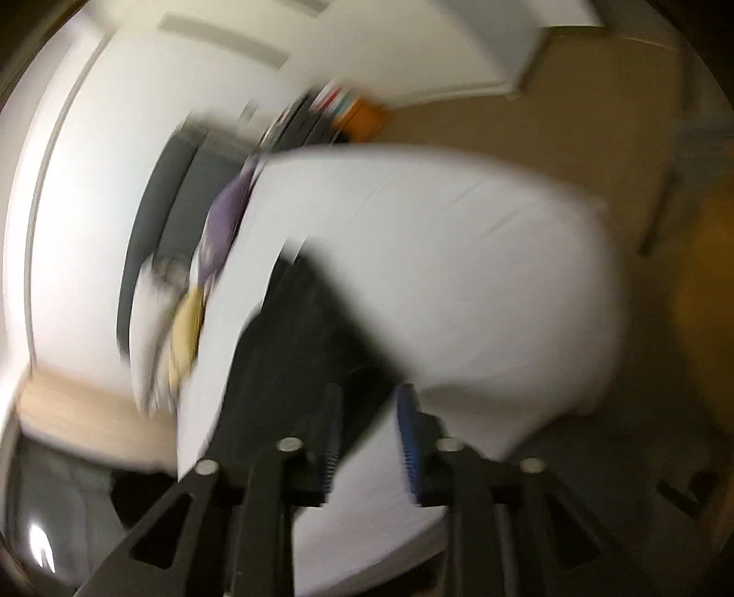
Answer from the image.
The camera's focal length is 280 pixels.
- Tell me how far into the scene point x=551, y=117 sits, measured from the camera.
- 0.6 metres
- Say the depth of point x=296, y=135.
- 1.5 metres
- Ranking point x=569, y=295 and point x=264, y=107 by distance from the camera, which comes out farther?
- point x=264, y=107
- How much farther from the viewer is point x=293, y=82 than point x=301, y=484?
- 1.5 metres
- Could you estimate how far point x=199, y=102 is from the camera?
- 1.4 metres
